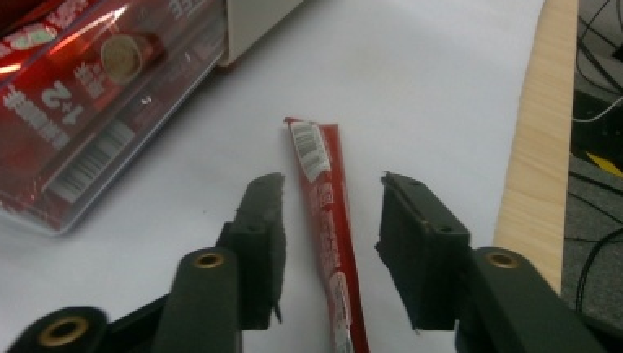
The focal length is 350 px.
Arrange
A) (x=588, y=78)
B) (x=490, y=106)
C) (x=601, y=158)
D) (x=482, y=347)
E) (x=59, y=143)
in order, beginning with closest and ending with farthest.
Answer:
(x=482, y=347)
(x=59, y=143)
(x=490, y=106)
(x=601, y=158)
(x=588, y=78)

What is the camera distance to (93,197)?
12.8 centimetres

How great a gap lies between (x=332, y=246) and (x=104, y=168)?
8.6 cm

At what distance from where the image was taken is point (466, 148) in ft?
0.599

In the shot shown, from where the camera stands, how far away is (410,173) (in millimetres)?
169

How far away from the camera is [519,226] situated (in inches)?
6.93

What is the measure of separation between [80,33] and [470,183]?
6.52 inches

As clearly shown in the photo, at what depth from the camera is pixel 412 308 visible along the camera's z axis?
7.9 cm

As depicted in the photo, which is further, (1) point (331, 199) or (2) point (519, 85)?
(2) point (519, 85)

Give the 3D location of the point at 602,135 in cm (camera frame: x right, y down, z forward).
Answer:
(96.8, -13.5, 119.9)

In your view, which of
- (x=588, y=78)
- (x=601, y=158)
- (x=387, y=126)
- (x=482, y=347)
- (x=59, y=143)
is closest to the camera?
(x=482, y=347)

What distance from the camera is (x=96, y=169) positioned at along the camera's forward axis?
0.400 ft

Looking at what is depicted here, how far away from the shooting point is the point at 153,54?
122mm

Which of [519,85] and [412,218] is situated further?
[519,85]

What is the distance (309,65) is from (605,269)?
4.058ft

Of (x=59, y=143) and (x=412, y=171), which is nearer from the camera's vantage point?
(x=59, y=143)

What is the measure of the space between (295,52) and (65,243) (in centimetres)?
14.8

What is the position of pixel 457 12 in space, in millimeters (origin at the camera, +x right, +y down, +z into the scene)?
(106, -119, 259)

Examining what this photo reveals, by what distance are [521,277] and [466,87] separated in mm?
173

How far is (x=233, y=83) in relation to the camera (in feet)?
0.602

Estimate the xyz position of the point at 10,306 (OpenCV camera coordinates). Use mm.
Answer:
(-99, 43, 112)

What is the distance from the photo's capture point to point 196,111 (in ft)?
0.557

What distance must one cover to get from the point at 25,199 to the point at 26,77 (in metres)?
0.037
